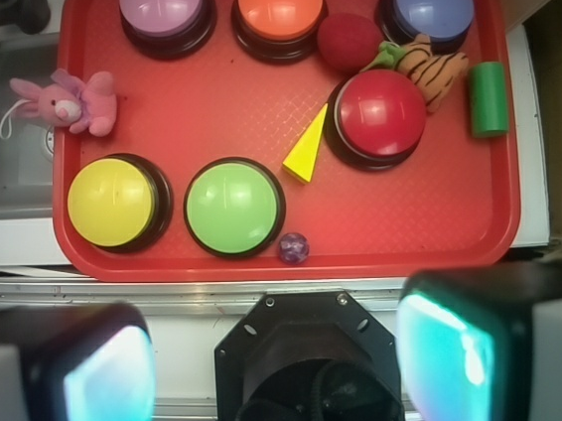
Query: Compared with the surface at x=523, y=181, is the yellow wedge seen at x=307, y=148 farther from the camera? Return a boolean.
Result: false
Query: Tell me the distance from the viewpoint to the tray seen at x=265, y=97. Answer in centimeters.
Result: 29.1 centimeters
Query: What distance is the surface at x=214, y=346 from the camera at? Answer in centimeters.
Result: 28.2 centimeters
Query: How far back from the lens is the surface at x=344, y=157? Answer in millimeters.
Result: 283 millimeters
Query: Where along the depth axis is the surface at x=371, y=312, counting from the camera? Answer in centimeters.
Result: 28.4 centimeters
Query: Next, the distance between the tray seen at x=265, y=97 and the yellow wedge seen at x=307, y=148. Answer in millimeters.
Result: 69 millimeters
